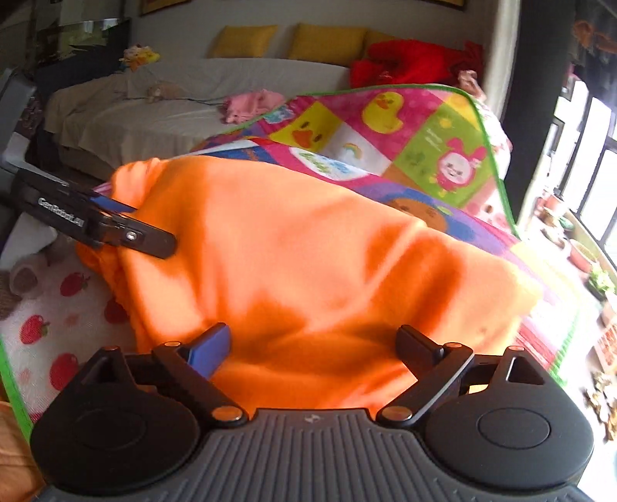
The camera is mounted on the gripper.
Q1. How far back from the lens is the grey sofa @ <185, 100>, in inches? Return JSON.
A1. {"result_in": 50.7}

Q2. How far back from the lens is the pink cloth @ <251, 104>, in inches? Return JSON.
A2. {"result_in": 38.6}

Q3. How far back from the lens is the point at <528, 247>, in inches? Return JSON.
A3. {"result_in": 13.2}

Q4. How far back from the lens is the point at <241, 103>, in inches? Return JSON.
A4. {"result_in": 38.3}

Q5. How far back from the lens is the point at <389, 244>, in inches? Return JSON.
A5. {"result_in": 5.8}

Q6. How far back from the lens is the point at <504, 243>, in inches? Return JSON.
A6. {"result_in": 12.8}

